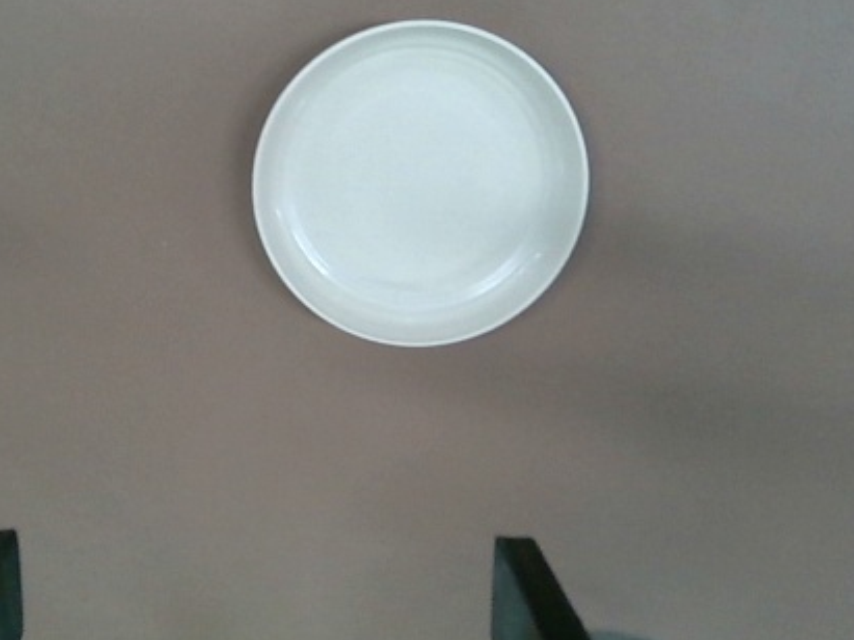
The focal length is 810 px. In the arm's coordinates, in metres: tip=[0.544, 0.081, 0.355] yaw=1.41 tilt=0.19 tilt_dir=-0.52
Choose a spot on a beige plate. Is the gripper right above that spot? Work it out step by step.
Beige plate: at (420, 185)
Spot straight below the gripper: (331, 192)
Gap right in the image ≈ 0.055 m
Gap up in the image ≈ 0.005 m
Image right, in the arm's axes = (cos(yaw), sin(yaw)) = (cos(1.41), sin(1.41)) = (0.160, 0.987)
Image up, in the arm's axes = (-sin(yaw), cos(yaw)) = (-0.987, 0.160)
Move = gap right × image right + gap up × image up = 0.055 × (0.160, 0.987) + 0.005 × (-0.987, 0.160) = (0.004, 0.055) m
New position = tip + move = (0.544, 0.081) + (0.004, 0.055) = (0.548, 0.136) m
Length of the move = √(0.004² + 0.055²) = 0.055 m
Lined up (within 0.02 m)? 0.055 ≥ 0.02, so no
